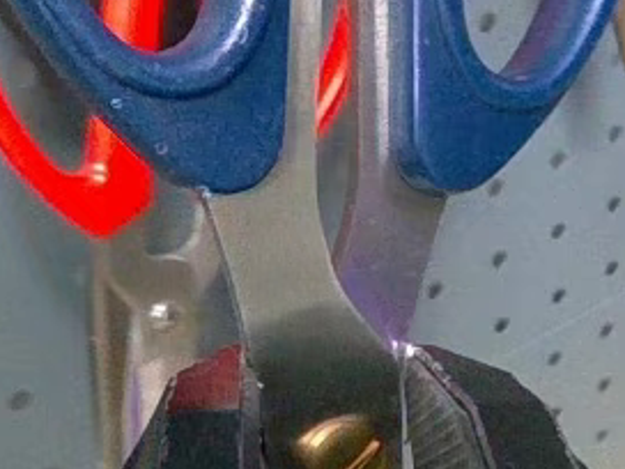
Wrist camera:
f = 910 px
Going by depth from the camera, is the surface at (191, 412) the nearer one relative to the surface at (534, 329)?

Yep

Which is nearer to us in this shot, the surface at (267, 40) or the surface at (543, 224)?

The surface at (267, 40) is the nearer one.

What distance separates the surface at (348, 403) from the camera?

0.097 metres from the camera.

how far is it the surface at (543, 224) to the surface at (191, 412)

approx 0.241 metres

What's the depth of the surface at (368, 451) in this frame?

It's about 0.099 metres away.

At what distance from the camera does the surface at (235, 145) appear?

It's about 0.083 metres away.

